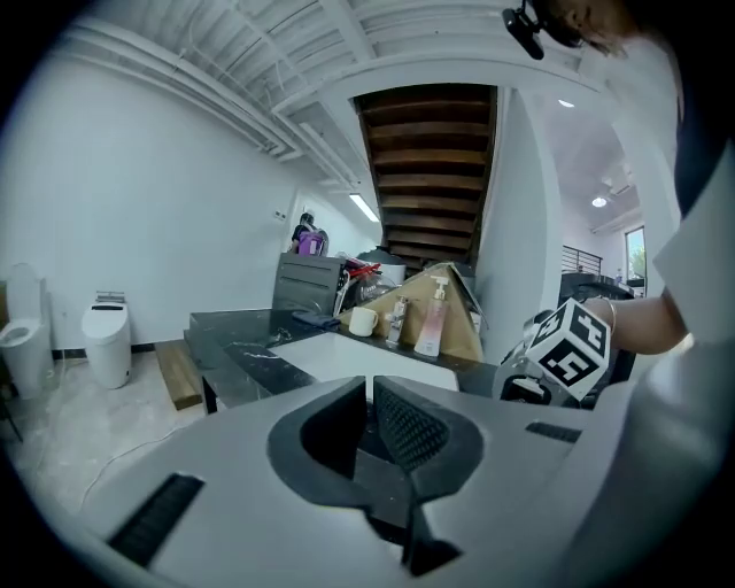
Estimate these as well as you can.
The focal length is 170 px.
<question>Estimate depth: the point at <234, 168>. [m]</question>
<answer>~1.44m.</answer>
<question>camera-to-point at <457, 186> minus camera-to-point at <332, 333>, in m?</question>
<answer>~0.91m.</answer>
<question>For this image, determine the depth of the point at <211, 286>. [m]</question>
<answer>~1.55m.</answer>
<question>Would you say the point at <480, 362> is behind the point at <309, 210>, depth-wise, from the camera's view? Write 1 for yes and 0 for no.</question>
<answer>0</answer>
